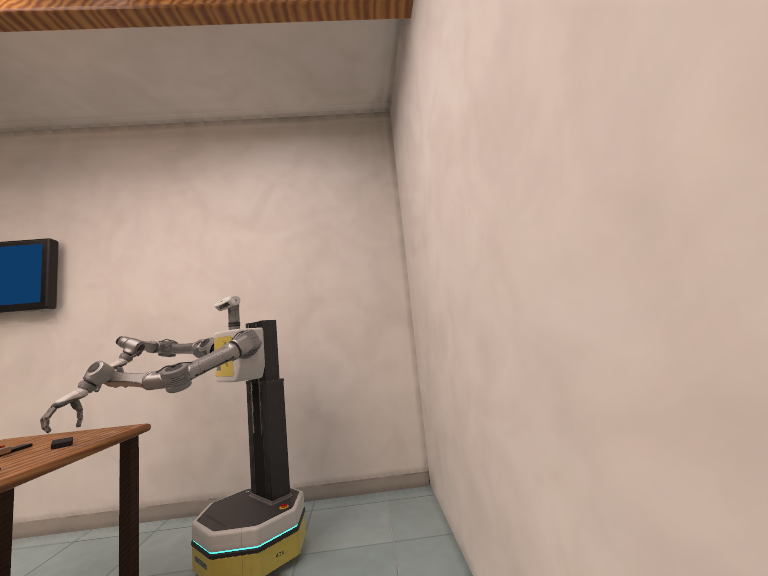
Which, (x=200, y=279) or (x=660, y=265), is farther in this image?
(x=200, y=279)

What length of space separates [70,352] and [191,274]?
3.283ft

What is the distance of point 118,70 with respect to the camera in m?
2.325

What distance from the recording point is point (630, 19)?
0.480 m

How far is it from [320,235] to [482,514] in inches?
84.18

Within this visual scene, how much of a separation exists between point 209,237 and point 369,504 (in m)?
2.264

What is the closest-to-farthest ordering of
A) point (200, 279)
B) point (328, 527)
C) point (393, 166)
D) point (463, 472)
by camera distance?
point (463, 472) → point (328, 527) → point (200, 279) → point (393, 166)

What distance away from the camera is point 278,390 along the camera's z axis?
2.053 meters

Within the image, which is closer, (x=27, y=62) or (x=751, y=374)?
(x=751, y=374)

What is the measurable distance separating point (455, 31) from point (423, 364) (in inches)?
73.26

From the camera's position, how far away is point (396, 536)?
6.446 ft

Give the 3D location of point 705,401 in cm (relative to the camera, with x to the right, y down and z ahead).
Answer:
(37.9, 13.4, 42.1)

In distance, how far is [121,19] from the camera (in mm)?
1721

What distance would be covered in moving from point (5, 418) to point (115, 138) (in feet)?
7.221

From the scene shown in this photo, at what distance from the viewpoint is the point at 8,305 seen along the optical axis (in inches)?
98.65

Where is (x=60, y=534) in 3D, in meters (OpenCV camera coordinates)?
(-2.160, 1.646, 2.382)

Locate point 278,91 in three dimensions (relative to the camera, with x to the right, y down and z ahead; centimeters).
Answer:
(-78.6, -146.3, 265.7)

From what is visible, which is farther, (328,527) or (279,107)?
(279,107)

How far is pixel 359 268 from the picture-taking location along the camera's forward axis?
2810mm

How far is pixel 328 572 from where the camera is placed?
171.3cm

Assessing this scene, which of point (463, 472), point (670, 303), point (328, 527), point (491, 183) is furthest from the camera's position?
point (328, 527)

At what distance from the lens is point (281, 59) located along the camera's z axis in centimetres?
236.5

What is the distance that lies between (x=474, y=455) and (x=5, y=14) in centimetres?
285.5
